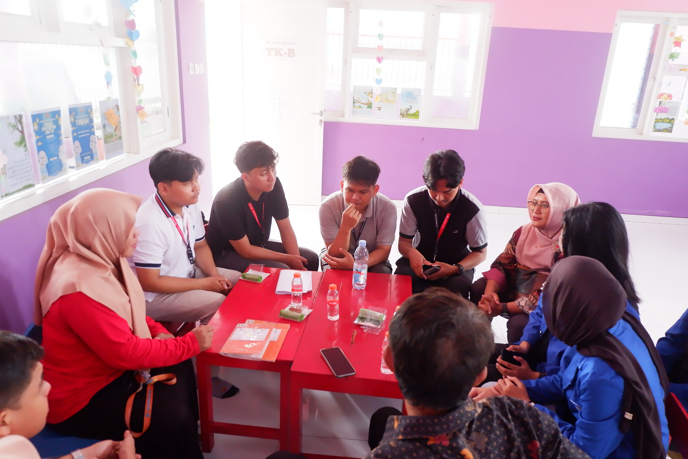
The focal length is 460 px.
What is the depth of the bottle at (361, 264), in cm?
213.2
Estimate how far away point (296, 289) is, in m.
2.078
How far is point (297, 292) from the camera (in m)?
2.078
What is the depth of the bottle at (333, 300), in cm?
187.9
